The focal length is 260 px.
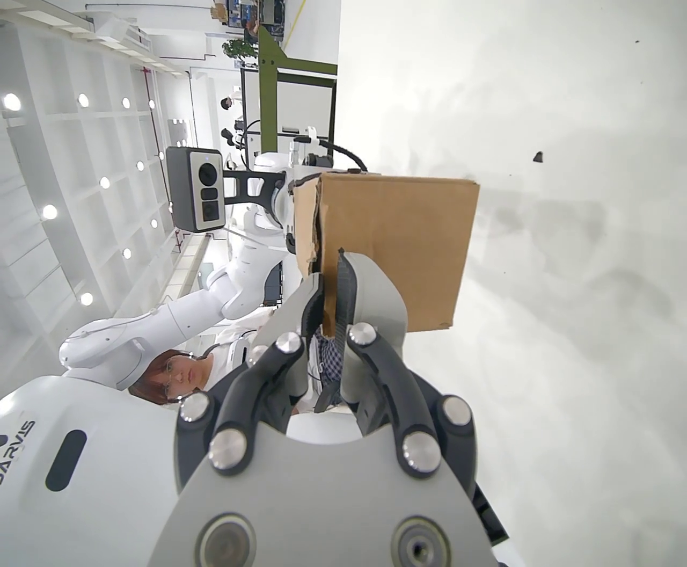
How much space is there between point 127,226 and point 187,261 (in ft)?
4.938

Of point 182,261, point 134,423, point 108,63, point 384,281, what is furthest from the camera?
point 182,261

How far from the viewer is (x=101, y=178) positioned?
13.244 ft

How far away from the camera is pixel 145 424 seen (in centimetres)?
33.2

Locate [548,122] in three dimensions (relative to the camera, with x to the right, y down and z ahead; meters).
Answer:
(0.144, -0.100, 0.162)

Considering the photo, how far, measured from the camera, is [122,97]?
4439 mm

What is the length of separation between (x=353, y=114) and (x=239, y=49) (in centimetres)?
497.4

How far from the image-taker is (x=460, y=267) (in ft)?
0.454

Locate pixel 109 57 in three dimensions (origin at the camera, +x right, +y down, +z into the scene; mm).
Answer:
(-4061, -3765, 4032)

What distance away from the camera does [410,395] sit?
66 mm

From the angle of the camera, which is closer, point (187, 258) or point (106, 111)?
point (106, 111)

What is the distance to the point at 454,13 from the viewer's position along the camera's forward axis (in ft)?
0.730

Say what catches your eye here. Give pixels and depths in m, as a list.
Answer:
- carton (396,241): 0.127 m

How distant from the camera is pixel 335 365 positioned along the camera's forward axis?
34.10 inches

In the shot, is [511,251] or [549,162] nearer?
[549,162]

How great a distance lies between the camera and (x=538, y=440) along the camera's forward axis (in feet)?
0.611

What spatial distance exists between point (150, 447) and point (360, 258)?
1.325ft

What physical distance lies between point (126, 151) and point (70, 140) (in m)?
1.291
